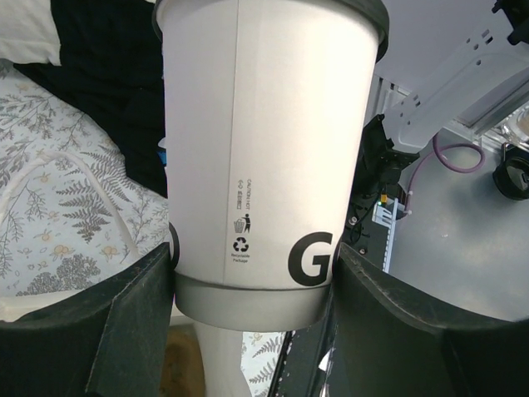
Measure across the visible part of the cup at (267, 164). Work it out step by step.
Physical size ≈ 6.4 cm
Edges: (167, 164), (354, 164)
Size in the image = 354 - 167 = 187 px
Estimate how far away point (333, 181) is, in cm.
11.7
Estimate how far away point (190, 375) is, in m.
0.422
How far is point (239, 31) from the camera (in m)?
0.101
